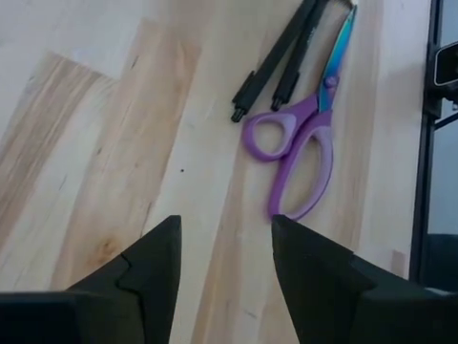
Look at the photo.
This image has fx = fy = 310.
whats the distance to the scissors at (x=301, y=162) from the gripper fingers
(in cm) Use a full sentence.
The distance separating the scissors at (x=301, y=162) from the fingertips is 14.3 centimetres.
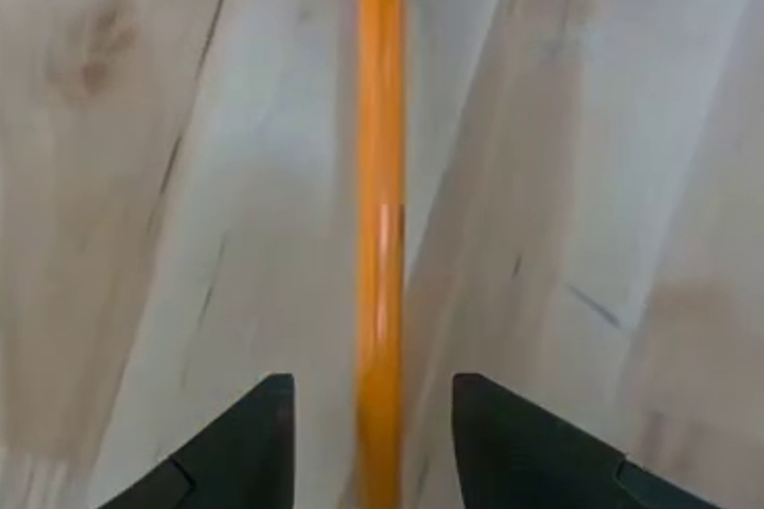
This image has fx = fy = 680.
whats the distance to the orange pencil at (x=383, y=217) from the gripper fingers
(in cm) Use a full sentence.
The distance separating the orange pencil at (x=383, y=217) from the fingertips is 3.1 centimetres.
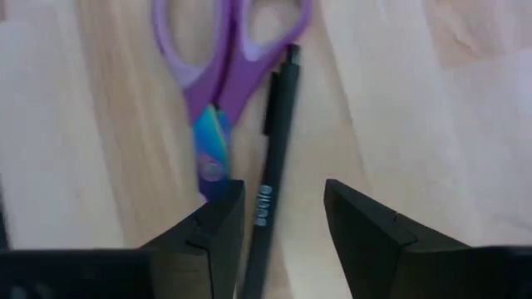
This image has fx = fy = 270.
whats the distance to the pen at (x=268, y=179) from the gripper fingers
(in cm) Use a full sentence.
The distance separating the pen at (x=268, y=179) from the fingertips is 1.5 centimetres.
